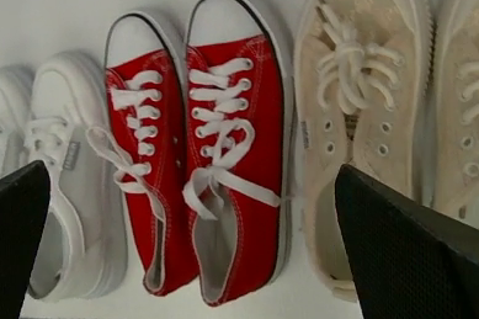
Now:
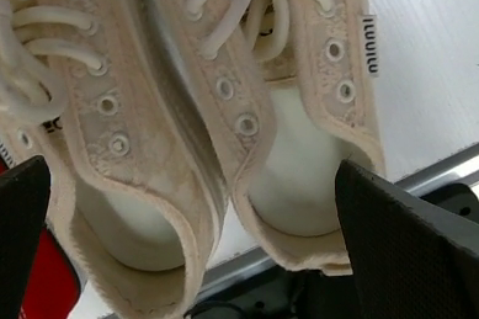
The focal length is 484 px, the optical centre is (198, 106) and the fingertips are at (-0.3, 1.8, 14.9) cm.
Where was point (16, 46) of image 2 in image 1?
[358, 71]
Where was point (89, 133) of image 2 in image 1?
[370, 134]
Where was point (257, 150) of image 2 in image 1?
[473, 187]
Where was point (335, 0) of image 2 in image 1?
out of view
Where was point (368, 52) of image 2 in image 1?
out of view
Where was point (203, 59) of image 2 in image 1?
[459, 124]
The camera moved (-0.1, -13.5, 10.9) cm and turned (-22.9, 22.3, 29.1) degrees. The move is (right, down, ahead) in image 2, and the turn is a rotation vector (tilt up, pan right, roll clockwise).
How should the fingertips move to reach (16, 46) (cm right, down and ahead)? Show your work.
Same point in image 1: (358, 71)
Lens distortion: small
Corrected for the turn = (358, 71) rotated by (22.9, -22.3, -29.1) degrees = (84, -164)
Parallax in y = -164 - 46 = -210 px
Pixels from centre = -164 - 106 = -270 px
Depth = (focal length · move down - pixels from centre · move ahead) / parallax = (484 · (-13.5) - (-270) · 10.9) / (-210) = (-6534 - (-2943)) / (-210) = -3591 / (-210) = 17.1 cm
Right of the camera = (x - centre x) · depth / focal length = (16 - 198) · 17.1 / 484 = -6.4 cm
Down from the camera = (y - centre y) · depth / focal length = (46 - 106) · 17.1 / 484 = -2.1 cm
Offset = (right, down, depth) - fingertips = (-6.4, -2.1, 17.1) - (-0.3, 1.8, 14.9) = (-6.1, -3.9, 2.2) cm
Is that point where the fingertips would close? no
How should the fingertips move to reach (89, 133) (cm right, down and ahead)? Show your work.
Same point in image 1: (370, 134)
Lens distortion: small
Corrected for the turn = (370, 134) rotated by (22.9, -22.3, -29.1) degrees = (127, -100)
Parallax in y = -100 - 133 = -233 px
Pixels from centre = -100 - 106 = -206 px
Depth = (focal length · move down - pixels from centre · move ahead) / parallax = (484 · (-13.5) - (-206) · 10.9) / (-233) = (-6534 - (-2245.4)) / (-233) = -4288.6 / (-233) = 18.4 cm
Right of the camera = (x - centre x) · depth / focal length = (89 - 198) · 18.4 / 484 = -4.1 cm
Down from the camera = (y - centre y) · depth / focal length = (133 - 106) · 18.4 / 484 = 1.0 cm
Offset = (right, down, depth) - fingertips = (-4.1, 1.0, 18.4) - (-0.3, 1.8, 14.9) = (-3.8, -0.8, 3.5) cm
Is that point where the fingertips would close? no
